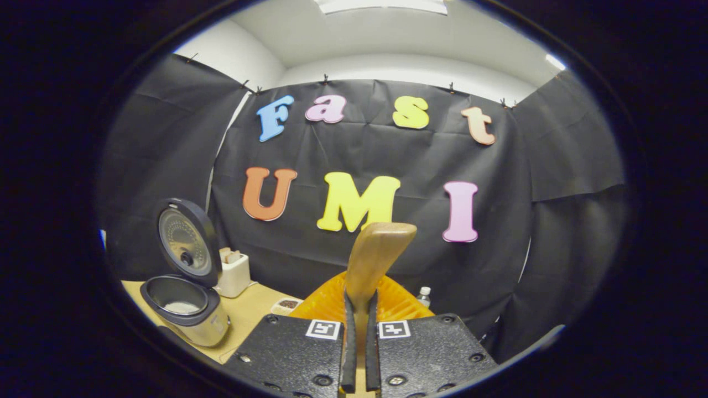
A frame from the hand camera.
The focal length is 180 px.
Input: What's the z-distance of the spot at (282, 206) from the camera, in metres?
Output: 0.862 metres
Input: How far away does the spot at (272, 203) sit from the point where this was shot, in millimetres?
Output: 869 millimetres
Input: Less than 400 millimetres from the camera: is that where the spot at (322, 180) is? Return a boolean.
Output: false
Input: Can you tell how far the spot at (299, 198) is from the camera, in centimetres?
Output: 86.4 centimetres
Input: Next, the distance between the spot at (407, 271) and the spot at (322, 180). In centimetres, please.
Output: 63.5 centimetres
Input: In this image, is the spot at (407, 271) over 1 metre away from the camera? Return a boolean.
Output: false
